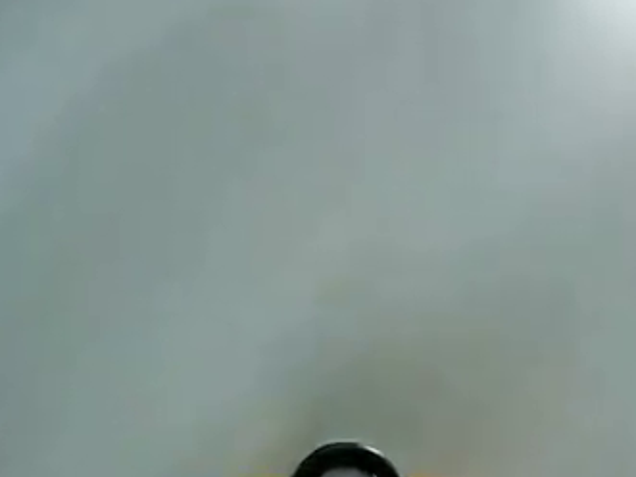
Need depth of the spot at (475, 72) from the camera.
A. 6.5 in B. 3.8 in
A. 6.5 in
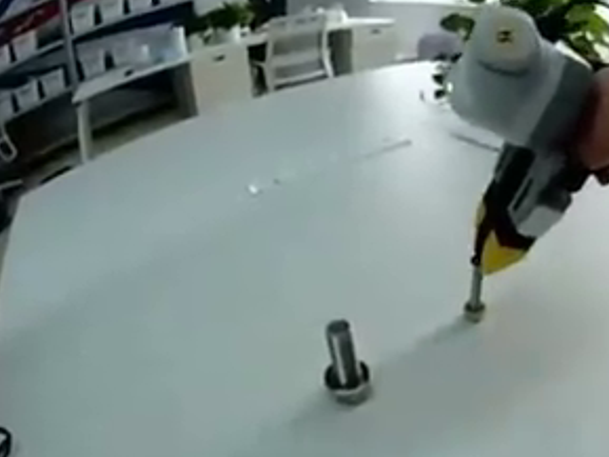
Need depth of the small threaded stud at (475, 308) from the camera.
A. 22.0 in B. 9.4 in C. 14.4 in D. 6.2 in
C. 14.4 in
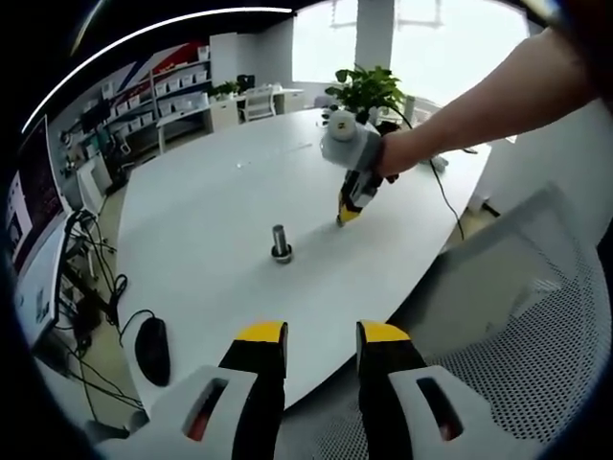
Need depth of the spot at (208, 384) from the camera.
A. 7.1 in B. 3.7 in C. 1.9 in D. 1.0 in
C. 1.9 in
